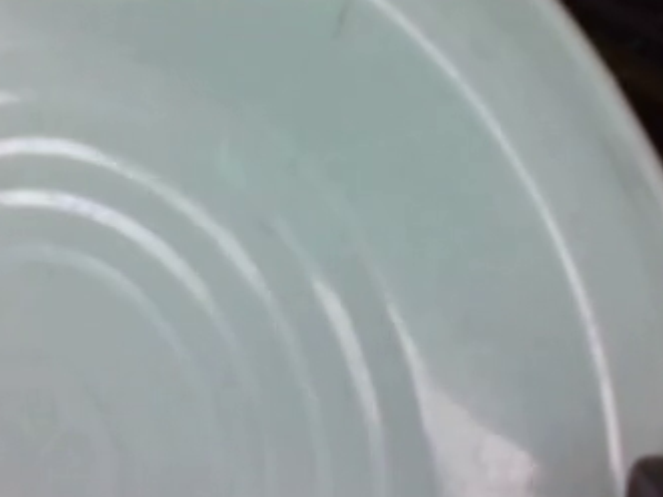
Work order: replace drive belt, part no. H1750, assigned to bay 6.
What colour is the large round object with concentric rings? Pale grey-green
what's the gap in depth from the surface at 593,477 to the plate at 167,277 Approximately 2.9 centimeters
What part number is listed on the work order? The part number listed is H1750.
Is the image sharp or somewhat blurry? The image is somewhat blurry.
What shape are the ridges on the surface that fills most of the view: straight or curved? Curved
